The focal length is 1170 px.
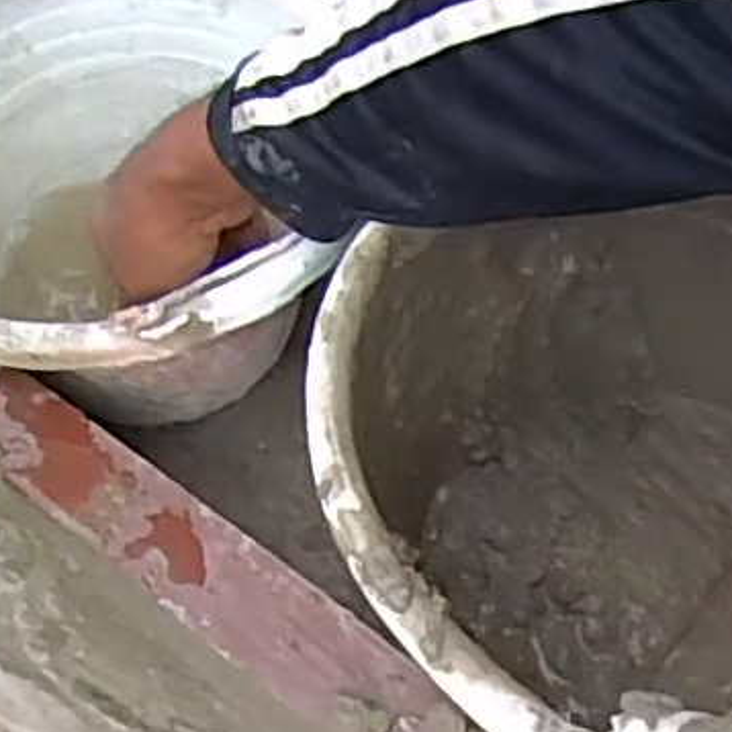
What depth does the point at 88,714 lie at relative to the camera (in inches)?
21.85

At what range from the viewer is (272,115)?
0.433 meters

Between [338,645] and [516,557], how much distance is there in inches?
4.61

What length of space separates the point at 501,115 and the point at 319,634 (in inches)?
8.44

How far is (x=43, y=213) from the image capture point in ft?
2.184

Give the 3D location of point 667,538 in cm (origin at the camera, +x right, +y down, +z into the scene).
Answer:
(13.9, 8.0, 54.3)

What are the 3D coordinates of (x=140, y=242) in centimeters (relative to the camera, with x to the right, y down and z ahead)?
(-10.3, -5.6, 53.6)

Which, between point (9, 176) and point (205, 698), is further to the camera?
point (9, 176)

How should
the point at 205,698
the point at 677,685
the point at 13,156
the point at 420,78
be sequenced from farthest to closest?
the point at 13,156
the point at 205,698
the point at 677,685
the point at 420,78

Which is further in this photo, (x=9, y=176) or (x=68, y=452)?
(x=9, y=176)

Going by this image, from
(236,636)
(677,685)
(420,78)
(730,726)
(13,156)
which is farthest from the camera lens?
(13,156)

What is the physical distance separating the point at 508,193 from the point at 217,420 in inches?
11.85

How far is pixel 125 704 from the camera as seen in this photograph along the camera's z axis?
1.846 ft

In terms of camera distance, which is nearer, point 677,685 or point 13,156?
point 677,685

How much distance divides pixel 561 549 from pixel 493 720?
0.205 metres

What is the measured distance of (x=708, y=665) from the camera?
500mm

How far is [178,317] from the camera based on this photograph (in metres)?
0.477

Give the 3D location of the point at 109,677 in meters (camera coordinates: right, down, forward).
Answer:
(-0.127, 0.154, 0.569)

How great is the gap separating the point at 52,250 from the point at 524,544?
0.315 metres

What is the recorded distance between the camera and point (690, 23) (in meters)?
0.296

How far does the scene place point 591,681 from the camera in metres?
0.505

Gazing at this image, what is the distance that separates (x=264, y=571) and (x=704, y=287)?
23.1 centimetres

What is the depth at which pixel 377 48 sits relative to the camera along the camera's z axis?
14.81 inches
